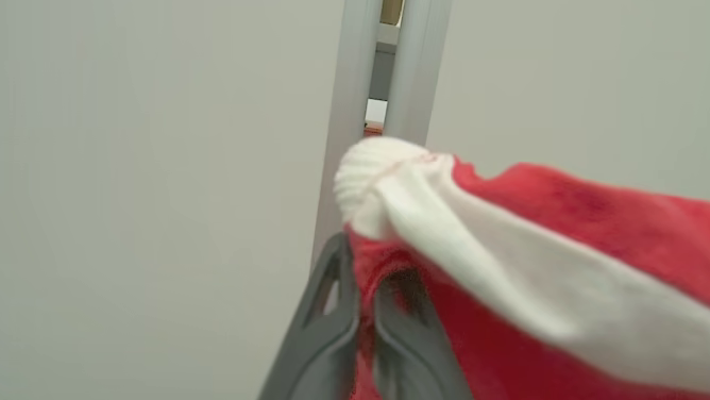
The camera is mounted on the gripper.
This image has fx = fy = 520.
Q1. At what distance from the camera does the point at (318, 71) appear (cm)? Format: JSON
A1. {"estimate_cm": 42.3}

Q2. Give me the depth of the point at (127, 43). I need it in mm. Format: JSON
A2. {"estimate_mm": 385}

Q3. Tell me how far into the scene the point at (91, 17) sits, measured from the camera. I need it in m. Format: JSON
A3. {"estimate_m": 0.376}

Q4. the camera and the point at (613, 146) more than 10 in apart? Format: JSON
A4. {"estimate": true}

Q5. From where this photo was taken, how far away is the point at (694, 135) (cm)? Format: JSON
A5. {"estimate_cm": 51.0}

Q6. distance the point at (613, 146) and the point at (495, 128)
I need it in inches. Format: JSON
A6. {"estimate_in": 4.8}

